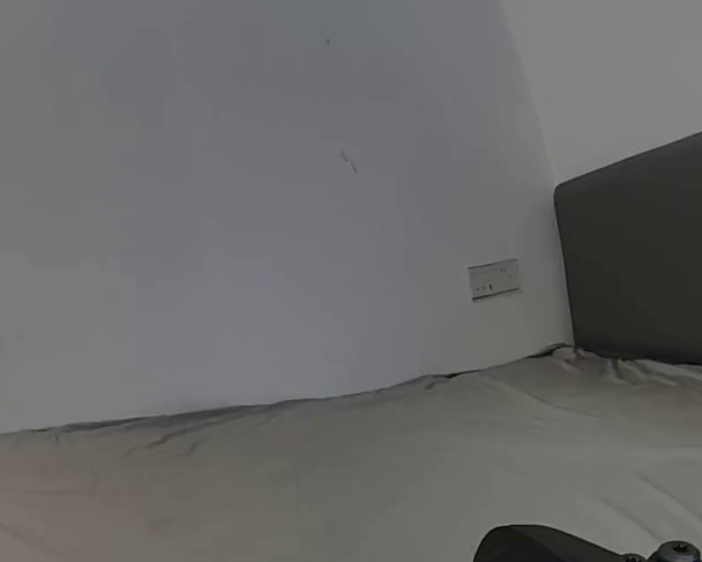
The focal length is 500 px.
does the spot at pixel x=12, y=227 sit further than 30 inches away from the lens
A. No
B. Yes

B

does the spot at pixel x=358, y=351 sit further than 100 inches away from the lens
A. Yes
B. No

B

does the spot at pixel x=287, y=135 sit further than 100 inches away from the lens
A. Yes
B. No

B

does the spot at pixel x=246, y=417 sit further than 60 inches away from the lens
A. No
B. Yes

A

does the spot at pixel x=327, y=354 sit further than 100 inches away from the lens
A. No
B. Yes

A

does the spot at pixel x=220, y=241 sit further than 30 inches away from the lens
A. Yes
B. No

A

